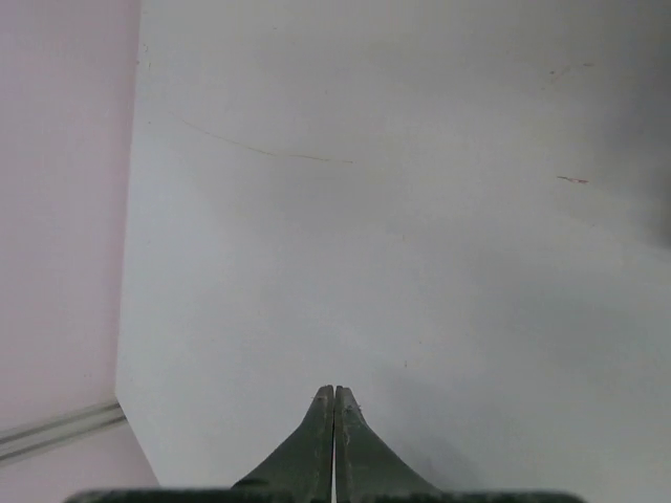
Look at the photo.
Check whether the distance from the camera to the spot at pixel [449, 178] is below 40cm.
Yes.
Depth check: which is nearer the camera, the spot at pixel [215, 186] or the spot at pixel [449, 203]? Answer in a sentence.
When the spot at pixel [215, 186] and the spot at pixel [449, 203] are compared by distance to the camera, the closer is the spot at pixel [449, 203].
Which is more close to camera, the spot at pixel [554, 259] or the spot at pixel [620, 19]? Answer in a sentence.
Of the spot at pixel [620, 19] and the spot at pixel [554, 259], the one nearer the lens is the spot at pixel [620, 19].
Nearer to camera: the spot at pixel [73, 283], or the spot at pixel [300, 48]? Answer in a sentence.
Between the spot at pixel [73, 283] and the spot at pixel [300, 48], the lens is nearest to the spot at pixel [300, 48].
